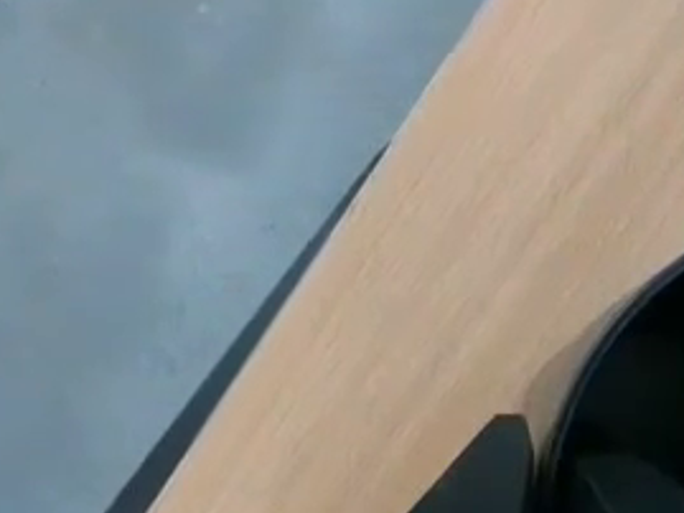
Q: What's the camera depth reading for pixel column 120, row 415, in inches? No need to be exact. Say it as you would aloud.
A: fifty-two inches
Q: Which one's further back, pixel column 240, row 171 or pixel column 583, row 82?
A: pixel column 240, row 171
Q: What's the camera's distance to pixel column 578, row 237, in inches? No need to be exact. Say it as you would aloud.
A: nine inches
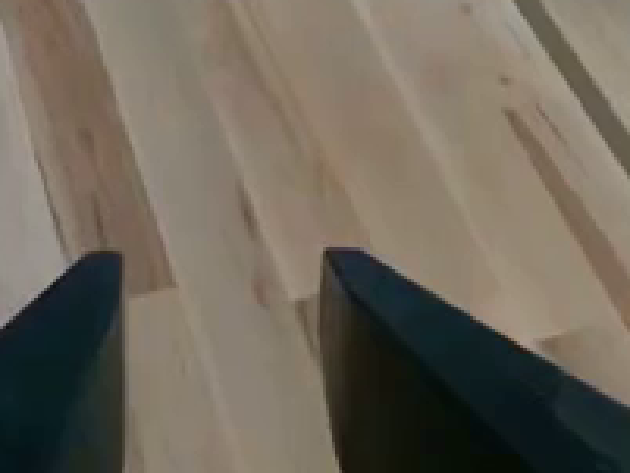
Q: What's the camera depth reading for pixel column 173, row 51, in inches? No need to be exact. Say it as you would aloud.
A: twenty inches
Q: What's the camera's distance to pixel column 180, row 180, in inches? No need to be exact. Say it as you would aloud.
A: eighteen inches
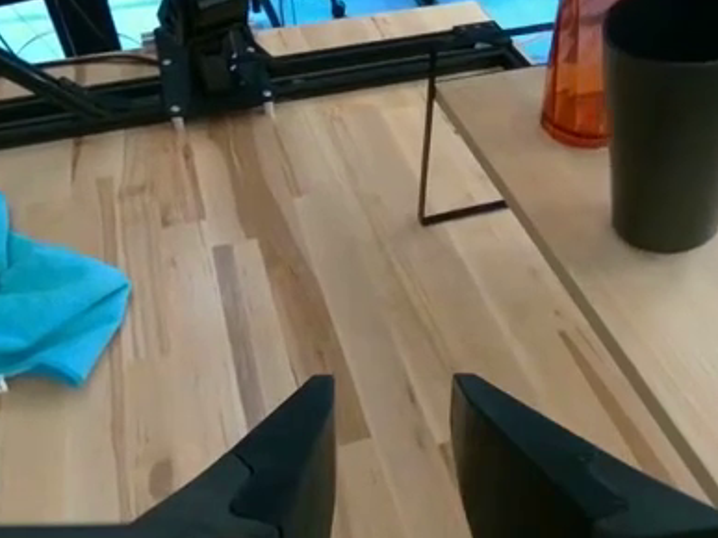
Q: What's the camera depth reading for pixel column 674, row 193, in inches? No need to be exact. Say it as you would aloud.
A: thirteen inches
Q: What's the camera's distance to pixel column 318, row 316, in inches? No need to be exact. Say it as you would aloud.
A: twenty-one inches
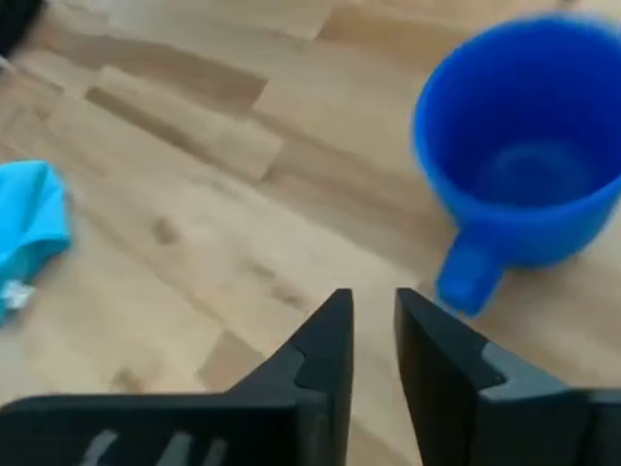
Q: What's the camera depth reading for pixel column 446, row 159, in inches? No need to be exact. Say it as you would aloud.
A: eight inches
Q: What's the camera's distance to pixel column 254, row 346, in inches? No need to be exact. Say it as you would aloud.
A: eleven inches
